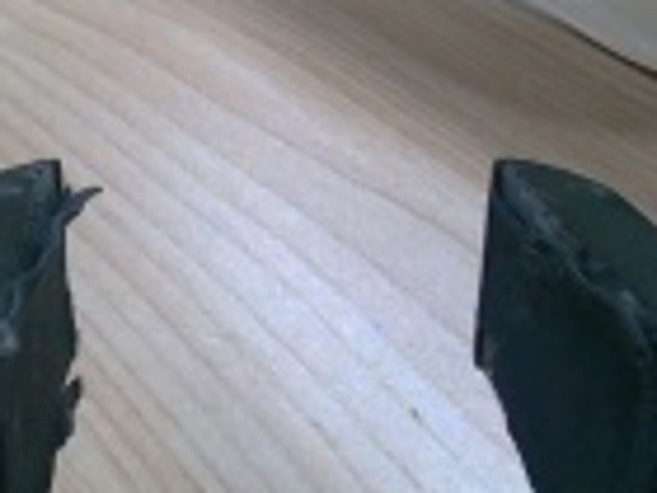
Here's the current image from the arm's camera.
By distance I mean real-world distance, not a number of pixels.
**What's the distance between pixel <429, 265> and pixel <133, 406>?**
Around 6 centimeters

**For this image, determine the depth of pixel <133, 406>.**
Around 20 centimeters

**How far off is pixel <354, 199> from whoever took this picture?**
Around 22 centimeters

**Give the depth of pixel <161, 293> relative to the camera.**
Around 21 centimeters

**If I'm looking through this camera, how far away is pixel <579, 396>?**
Around 9 centimeters

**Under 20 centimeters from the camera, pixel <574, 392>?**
Yep

